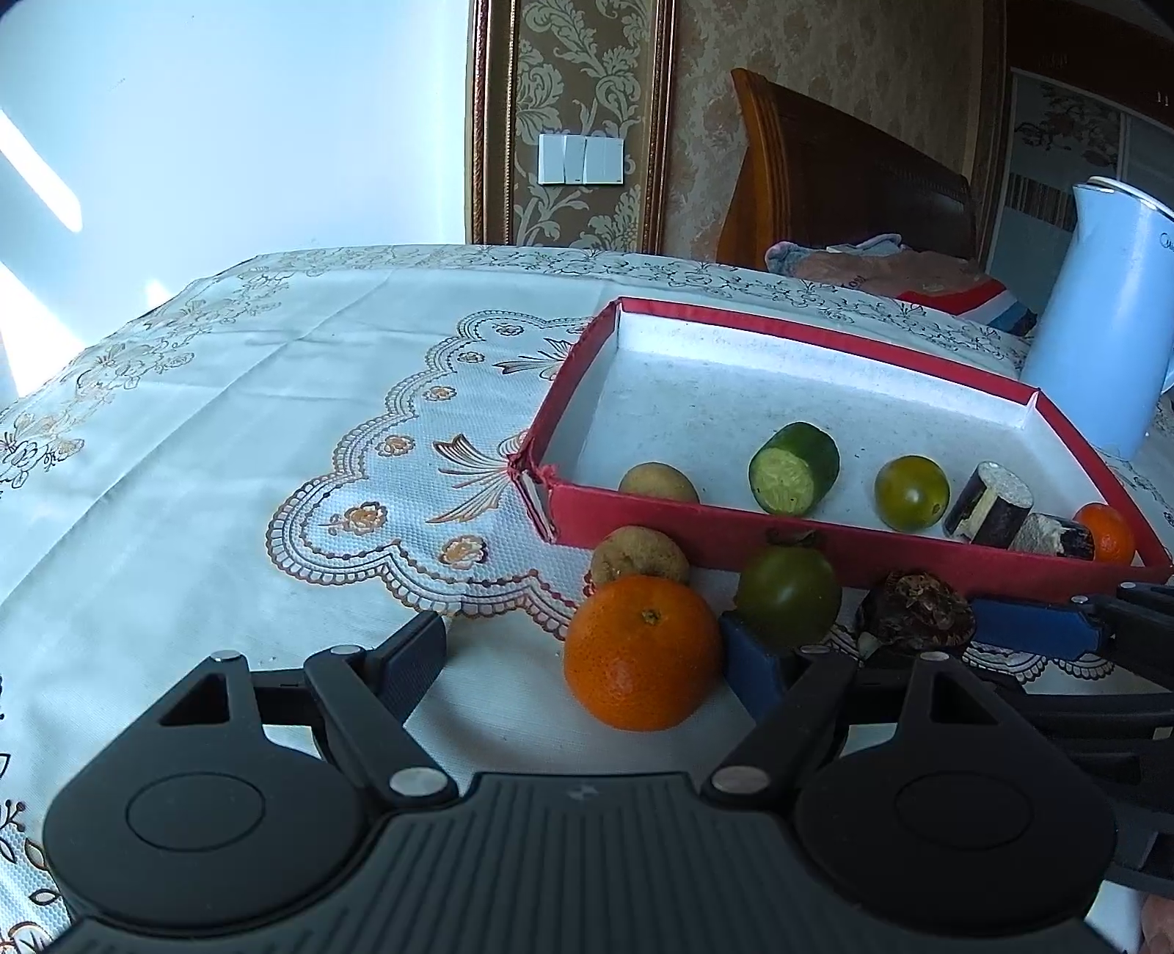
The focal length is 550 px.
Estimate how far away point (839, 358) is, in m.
0.317
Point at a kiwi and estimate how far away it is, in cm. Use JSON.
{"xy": [629, 551], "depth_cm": 16.5}
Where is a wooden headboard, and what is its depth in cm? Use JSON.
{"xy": [821, 177], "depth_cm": 111.4}
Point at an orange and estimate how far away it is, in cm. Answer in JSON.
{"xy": [642, 654], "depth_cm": 13.0}
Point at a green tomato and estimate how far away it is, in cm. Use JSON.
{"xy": [910, 488], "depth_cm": 19.8}
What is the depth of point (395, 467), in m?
0.234
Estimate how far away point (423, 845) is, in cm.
4.8
